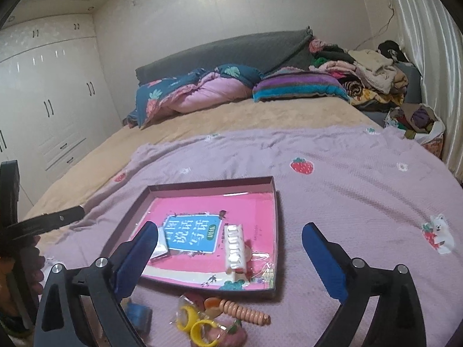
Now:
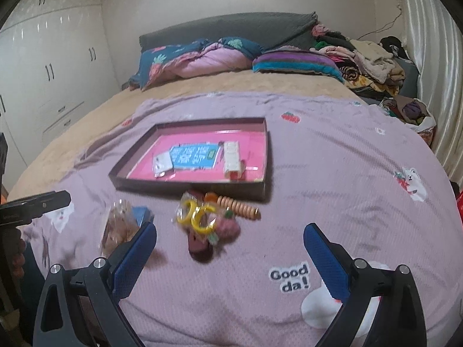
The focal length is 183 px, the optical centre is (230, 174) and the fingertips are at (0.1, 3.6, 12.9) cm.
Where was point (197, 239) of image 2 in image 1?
out of view
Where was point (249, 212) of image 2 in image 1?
[256, 318]
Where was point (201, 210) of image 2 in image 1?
[202, 323]
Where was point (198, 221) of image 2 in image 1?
[199, 331]
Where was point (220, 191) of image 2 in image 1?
[223, 294]
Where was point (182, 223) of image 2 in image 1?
[182, 330]
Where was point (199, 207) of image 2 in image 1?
[199, 319]
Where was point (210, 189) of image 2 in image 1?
[211, 294]
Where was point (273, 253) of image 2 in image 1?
out of view
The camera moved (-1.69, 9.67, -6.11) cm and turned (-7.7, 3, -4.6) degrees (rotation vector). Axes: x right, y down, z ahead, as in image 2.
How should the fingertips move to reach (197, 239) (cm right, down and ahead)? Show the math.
Match in image 1: out of view, so can't triangulate
Estimated depth ≈ 21.7 cm
Right of the camera ≈ -4.1 cm
Down from the camera ≈ 8.2 cm
From the fingertips = (right, down, depth) - fingertips = (-4.1, 8.2, 21.7) - (0.1, 3.6, 12.9) = (-4.2, 4.6, 8.8) cm
Is that point where the fingertips would close? no
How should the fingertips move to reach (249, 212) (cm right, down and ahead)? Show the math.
Match in image 1: (256, 318)
Lens distortion: too large to triangulate
Estimated depth ≈ 24.7 cm
Right of the camera = (x - centre x) × depth / focal length = (249 - 230) × 24.7 / 183 = 2.6 cm
Down from the camera = (y - centre y) × depth / focal length = (212 - 174) × 24.7 / 183 = 5.1 cm
From the fingertips = (right, down, depth) - fingertips = (2.6, 5.1, 24.7) - (0.1, 3.6, 12.9) = (2.5, 1.5, 11.8) cm
Is that point where the fingertips would close? no
